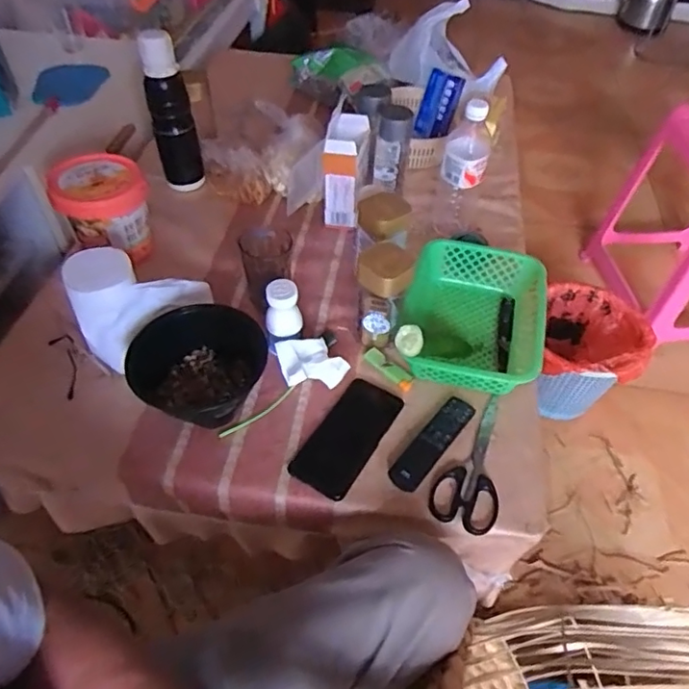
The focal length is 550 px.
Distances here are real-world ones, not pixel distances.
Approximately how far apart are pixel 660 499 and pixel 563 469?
190 mm

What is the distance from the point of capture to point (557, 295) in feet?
3.915

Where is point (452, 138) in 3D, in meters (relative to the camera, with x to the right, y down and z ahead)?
(0.167, -0.318, 0.855)

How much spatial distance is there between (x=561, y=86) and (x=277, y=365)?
184.6 cm

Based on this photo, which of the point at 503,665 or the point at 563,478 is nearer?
the point at 503,665

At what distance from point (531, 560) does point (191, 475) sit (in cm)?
68.5

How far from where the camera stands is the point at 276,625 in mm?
507

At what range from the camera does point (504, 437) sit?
700 mm

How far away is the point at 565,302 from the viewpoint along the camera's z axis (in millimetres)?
1196

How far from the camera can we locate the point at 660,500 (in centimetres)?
110.5

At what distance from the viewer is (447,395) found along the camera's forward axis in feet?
2.392

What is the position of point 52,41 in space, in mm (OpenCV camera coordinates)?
(-614, -636, 1167)

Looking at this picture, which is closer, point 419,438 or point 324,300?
point 419,438

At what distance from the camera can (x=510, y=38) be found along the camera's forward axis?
2115 mm

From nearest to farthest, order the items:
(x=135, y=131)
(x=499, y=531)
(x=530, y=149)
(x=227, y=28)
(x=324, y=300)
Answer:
(x=499, y=531) < (x=324, y=300) < (x=135, y=131) < (x=227, y=28) < (x=530, y=149)

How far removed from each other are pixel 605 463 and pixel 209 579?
0.820m

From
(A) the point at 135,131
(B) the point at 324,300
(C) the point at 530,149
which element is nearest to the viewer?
(B) the point at 324,300

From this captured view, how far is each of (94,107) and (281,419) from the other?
739mm

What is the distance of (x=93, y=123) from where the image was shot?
1.038m

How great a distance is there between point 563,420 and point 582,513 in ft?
0.669

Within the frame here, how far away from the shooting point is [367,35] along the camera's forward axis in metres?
2.080

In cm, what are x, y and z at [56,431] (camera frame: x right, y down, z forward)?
(-35.7, 10.8, 68.8)
